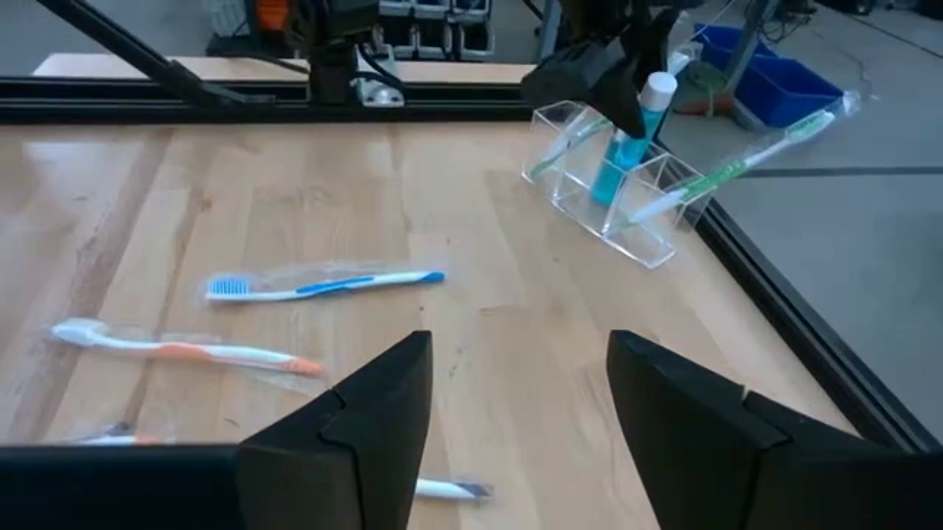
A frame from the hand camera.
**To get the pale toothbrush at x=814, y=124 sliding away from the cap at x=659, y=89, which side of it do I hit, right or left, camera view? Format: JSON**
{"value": "left"}

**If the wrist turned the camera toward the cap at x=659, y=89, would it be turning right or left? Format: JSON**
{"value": "right"}

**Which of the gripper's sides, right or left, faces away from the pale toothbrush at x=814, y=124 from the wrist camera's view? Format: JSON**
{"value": "left"}

